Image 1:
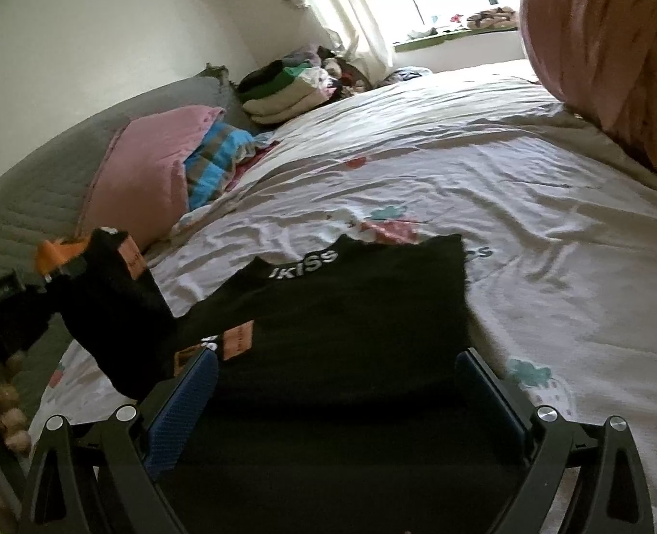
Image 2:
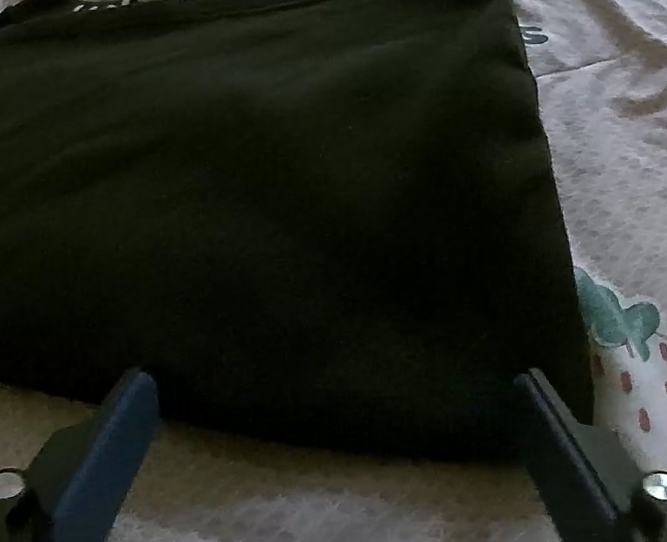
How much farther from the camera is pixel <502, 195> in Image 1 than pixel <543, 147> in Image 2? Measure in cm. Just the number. 17.7
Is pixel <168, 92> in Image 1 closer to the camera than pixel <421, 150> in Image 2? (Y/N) N
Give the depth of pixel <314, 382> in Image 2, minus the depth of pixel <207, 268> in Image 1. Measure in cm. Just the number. -39.6
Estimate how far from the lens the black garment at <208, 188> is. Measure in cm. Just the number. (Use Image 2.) 15.7
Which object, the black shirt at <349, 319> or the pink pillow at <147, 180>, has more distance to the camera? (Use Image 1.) pink pillow
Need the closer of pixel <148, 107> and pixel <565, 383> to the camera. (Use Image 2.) pixel <565, 383>
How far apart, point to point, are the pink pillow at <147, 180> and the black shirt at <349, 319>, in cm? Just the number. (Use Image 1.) 70.9
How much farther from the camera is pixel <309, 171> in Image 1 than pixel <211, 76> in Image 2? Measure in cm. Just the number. 45.5
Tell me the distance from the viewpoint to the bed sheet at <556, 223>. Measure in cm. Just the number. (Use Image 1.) 24.9
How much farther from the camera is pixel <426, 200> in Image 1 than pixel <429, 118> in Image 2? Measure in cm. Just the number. 23.1
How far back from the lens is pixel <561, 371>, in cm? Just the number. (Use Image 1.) 15.1
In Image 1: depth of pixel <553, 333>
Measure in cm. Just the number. 17.8
